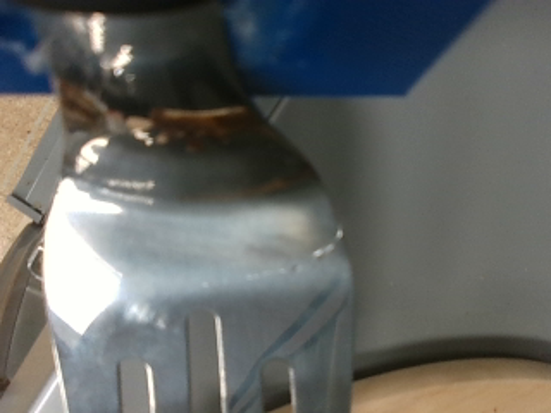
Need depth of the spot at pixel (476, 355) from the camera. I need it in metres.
0.142 metres
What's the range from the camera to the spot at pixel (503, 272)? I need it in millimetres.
134 millimetres
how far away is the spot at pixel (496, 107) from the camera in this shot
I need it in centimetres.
11.8 centimetres
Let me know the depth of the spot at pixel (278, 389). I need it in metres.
0.128 metres
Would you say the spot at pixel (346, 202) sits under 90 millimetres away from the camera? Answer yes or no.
No
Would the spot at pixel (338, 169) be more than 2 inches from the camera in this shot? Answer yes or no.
Yes
